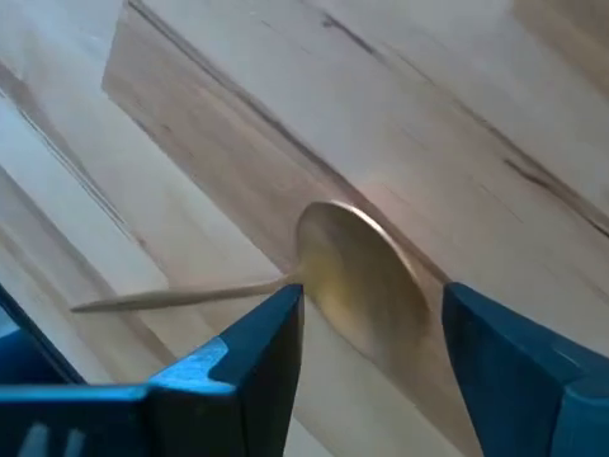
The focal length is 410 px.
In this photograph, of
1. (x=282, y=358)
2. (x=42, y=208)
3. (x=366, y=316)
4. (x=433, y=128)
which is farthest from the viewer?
(x=42, y=208)

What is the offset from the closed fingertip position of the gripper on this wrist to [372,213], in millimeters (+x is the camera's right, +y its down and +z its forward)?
(1, -23, 11)

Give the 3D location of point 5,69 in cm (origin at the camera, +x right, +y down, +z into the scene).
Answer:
(-12.8, -6.9, 18.7)

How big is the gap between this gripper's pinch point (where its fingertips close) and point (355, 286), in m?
0.023

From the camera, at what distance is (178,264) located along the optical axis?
0.174 metres

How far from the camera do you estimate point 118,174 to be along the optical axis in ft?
0.569

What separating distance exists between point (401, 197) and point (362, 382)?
7.2 centimetres

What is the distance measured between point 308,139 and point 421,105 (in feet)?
0.114

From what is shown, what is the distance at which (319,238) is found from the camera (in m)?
0.132

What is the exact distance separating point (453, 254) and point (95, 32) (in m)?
0.143

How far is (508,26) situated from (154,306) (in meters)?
0.175

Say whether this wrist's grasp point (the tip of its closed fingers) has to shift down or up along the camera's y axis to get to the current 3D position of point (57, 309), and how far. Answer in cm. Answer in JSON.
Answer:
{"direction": "down", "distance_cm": 2.7}

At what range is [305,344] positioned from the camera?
0.153 metres

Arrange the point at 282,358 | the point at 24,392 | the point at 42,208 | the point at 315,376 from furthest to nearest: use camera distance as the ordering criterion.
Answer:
1. the point at 42,208
2. the point at 315,376
3. the point at 282,358
4. the point at 24,392

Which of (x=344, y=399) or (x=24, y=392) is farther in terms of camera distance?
(x=344, y=399)

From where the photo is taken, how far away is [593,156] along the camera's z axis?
85 millimetres

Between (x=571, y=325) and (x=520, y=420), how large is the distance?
47 millimetres

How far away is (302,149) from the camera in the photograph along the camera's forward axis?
0.124 m

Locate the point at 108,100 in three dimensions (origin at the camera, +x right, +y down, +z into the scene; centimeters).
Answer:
(-7.3, -4.8, 16.0)

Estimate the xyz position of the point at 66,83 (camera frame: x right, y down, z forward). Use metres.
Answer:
(-0.094, -0.057, 0.170)

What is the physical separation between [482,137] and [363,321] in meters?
0.069

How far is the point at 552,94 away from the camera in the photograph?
86 mm

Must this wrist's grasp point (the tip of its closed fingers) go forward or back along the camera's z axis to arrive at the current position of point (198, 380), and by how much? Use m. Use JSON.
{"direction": "back", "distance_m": 0.048}

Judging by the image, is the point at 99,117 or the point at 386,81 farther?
the point at 99,117

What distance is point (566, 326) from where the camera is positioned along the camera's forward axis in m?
0.101

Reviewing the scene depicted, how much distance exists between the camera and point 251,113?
0.422ft

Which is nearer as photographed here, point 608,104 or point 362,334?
point 608,104
